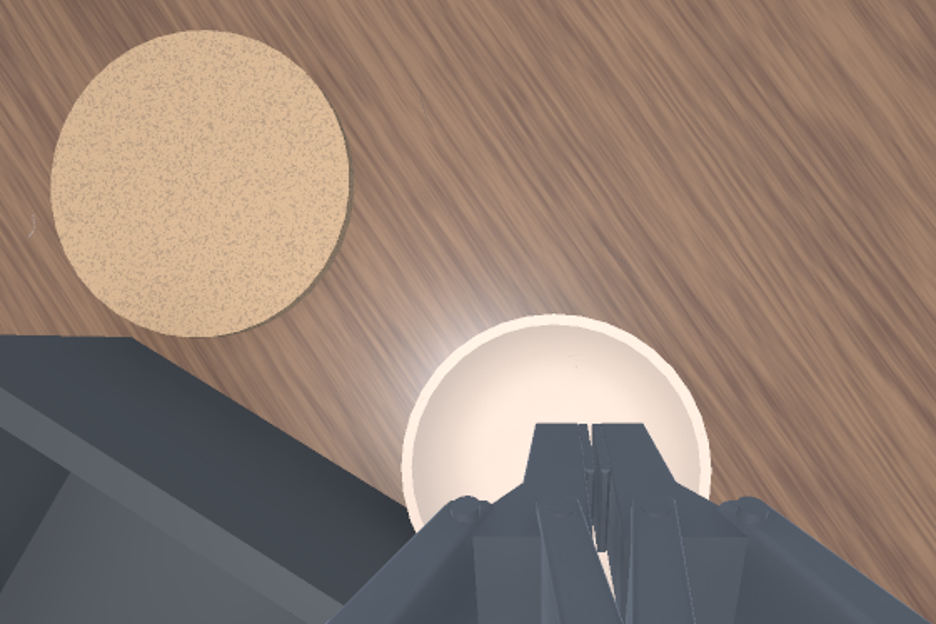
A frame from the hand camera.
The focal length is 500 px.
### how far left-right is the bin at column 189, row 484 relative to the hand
Left 9.1 centimetres

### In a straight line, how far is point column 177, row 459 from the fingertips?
9.9 centimetres

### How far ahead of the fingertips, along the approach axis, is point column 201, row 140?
7.7 centimetres

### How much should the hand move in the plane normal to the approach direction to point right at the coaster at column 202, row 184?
Left 12.2 centimetres / up 5.6 centimetres

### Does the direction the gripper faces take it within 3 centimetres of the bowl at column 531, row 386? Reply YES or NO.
YES

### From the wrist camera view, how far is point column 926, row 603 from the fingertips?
12.9 centimetres

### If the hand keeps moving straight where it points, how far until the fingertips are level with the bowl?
4.6 centimetres

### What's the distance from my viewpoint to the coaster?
16.2 centimetres

